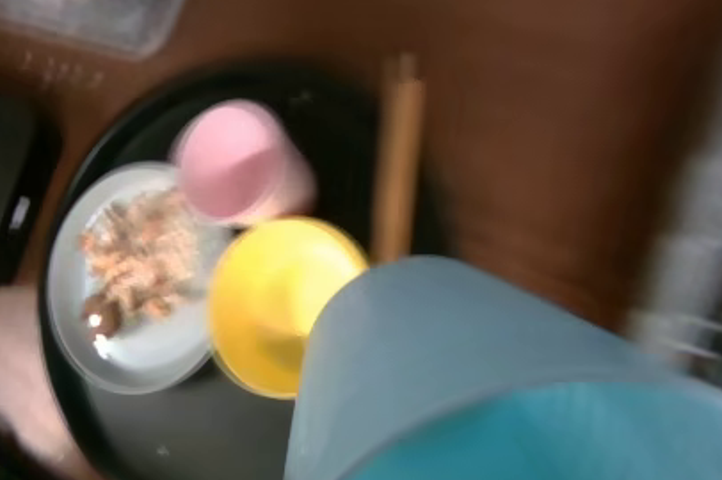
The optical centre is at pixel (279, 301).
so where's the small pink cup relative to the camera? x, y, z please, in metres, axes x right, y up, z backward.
[-0.027, 0.093, -0.381]
